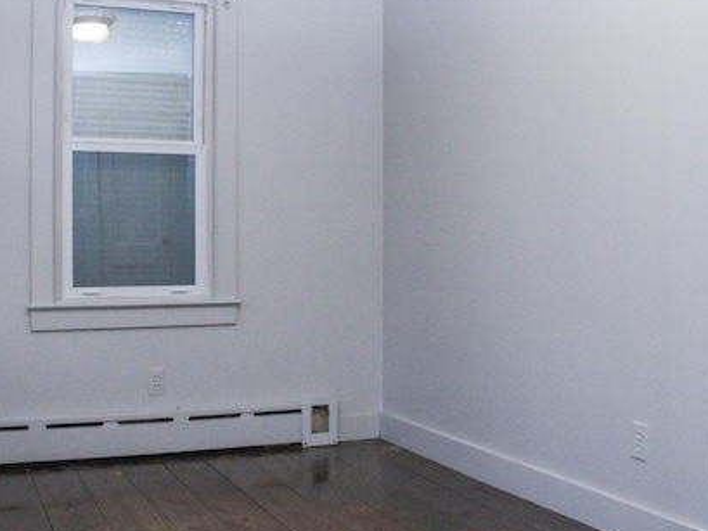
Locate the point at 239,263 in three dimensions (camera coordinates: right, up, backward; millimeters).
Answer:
(-529, 8, -4590)

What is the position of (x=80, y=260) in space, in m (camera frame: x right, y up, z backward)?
(-1.22, 0.02, -4.41)

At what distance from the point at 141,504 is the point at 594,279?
182cm

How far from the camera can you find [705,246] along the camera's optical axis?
291cm

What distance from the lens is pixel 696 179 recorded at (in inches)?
116

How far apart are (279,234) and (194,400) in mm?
862

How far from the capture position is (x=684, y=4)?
2.97 meters

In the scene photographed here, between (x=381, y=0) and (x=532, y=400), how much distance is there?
7.21ft

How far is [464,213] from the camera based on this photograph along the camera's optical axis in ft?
13.6

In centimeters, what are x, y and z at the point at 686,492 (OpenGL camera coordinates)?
(99, -68, -301)

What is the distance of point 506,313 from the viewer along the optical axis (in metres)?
3.89

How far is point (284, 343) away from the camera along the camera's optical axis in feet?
15.4

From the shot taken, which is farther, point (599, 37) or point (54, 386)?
point (54, 386)

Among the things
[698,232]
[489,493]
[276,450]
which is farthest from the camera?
[276,450]

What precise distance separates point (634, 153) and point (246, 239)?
2.00 meters

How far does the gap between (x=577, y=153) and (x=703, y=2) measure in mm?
716

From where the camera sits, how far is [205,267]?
460 centimetres

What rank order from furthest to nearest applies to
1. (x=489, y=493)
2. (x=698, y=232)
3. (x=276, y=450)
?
(x=276, y=450)
(x=489, y=493)
(x=698, y=232)

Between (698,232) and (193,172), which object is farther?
(193,172)

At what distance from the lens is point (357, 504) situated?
3.69 m

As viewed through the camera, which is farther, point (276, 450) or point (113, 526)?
point (276, 450)

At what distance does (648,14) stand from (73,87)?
2.51 meters

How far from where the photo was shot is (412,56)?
4569 mm
